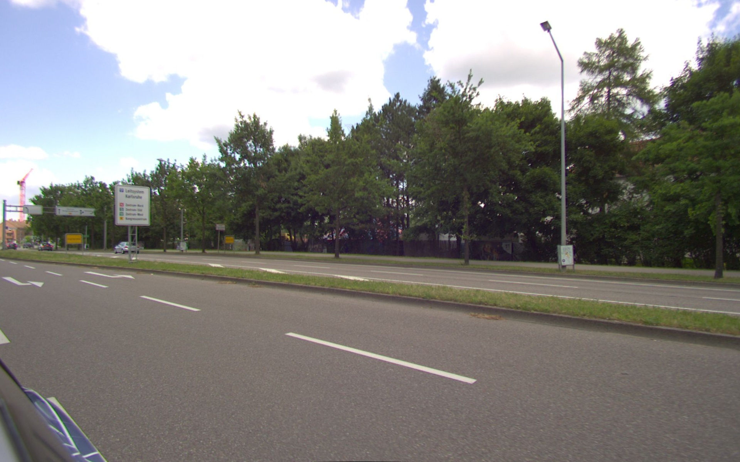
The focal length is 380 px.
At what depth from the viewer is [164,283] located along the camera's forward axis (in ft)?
41.9

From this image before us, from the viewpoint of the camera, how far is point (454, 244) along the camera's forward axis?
34594mm

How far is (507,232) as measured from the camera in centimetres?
2514

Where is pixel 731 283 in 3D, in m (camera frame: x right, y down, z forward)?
(12.21, 1.75, 12.79)

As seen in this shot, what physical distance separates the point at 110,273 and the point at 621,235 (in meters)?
27.9

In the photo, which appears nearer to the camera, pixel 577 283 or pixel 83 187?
pixel 577 283

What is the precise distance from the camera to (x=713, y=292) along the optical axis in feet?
36.1

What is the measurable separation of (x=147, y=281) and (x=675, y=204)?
1037 inches

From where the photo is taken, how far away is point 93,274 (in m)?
16.4

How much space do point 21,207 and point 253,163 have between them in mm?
46490

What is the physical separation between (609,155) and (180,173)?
37.3 metres

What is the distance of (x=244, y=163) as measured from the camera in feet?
108

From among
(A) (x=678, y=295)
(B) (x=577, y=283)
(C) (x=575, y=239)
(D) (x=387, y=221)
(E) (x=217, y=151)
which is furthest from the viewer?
(D) (x=387, y=221)

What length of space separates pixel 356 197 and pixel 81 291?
18509mm

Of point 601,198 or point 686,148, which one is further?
point 601,198

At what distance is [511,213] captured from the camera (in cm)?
2399

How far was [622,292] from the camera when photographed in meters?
10.8

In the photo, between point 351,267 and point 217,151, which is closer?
point 351,267

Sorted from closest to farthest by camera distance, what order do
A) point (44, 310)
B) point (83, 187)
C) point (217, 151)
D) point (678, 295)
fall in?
point (44, 310)
point (678, 295)
point (217, 151)
point (83, 187)

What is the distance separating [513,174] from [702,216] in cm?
898

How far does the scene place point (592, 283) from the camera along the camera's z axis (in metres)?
13.5

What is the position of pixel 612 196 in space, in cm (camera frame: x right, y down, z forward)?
(1582, -204, 2453)

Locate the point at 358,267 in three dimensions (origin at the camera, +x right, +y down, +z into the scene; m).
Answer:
(-0.34, 2.11, 22.15)
